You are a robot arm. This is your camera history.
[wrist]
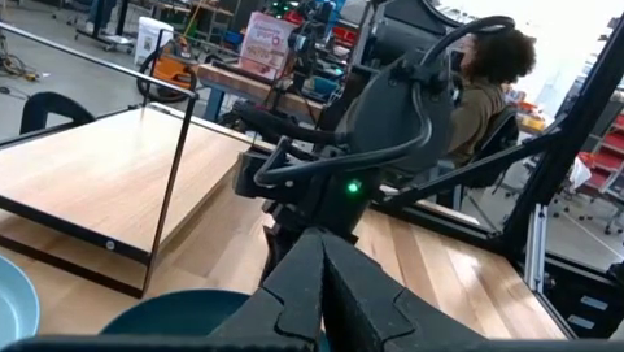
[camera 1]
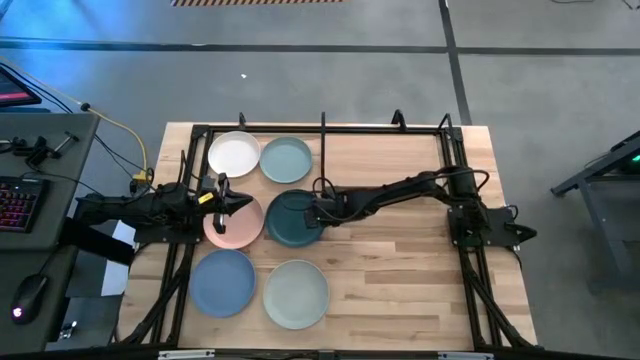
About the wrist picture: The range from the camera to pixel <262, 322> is 2.4 inches.
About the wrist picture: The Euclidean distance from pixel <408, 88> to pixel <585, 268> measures 29.4 inches.
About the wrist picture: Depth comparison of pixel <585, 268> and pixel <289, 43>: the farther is pixel <289, 43>.
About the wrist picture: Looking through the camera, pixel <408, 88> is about 10.8 inches away.
